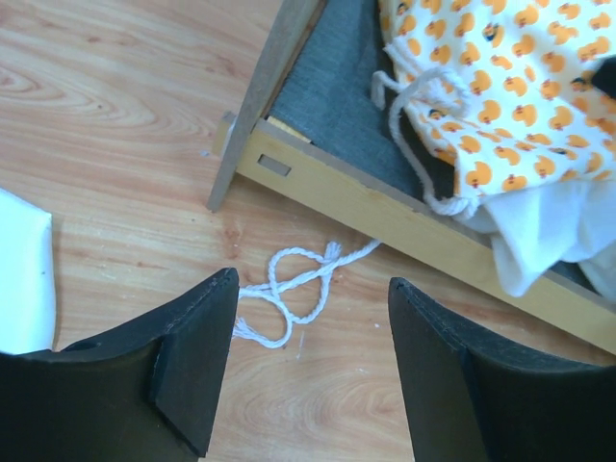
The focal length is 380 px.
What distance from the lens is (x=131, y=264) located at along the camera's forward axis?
26.0 cm

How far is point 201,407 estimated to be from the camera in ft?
0.347

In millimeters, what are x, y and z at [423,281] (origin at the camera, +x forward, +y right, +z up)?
(352, 102, -44)

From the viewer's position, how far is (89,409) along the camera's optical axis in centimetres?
5.6

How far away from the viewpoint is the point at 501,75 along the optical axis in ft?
0.857

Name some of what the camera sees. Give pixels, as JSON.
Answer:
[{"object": "looped tie string", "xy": [318, 260]}]

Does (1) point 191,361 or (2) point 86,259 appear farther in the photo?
(2) point 86,259

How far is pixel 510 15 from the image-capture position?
25.9 cm

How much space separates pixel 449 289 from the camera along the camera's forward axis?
0.362 meters

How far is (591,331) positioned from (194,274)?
0.330 m

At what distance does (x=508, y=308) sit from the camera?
0.383m

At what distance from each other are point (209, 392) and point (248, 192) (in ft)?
0.726

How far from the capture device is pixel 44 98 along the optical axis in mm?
280

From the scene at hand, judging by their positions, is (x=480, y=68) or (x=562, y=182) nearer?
(x=562, y=182)

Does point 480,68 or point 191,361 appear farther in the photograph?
point 480,68

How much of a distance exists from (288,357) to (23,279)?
174 mm

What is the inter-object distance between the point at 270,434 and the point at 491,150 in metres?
0.234

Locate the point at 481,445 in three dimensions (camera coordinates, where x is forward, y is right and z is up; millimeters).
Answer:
(69, 31, -39)
